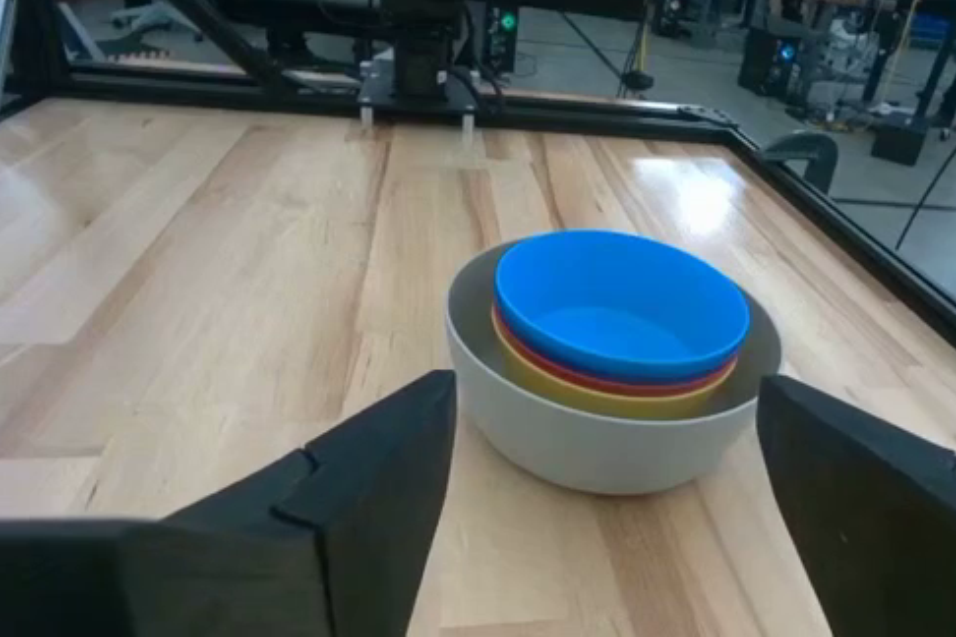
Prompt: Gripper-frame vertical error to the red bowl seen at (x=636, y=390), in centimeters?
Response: Down by 6.9 cm.

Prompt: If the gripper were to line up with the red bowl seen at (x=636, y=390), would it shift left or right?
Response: Right.

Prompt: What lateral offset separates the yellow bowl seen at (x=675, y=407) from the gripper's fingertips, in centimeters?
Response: Right by 3.6 cm.

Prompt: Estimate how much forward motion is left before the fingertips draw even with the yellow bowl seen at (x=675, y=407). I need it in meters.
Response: 0.128 m.

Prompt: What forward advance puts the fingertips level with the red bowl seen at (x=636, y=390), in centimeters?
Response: 12.4 cm.

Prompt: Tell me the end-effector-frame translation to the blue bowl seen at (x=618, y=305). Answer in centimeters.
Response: Right by 2.1 cm, down by 7.4 cm, forward by 22.5 cm.

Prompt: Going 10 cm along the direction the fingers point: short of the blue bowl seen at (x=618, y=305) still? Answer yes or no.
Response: Yes.

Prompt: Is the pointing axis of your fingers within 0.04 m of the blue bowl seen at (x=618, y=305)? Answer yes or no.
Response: No.

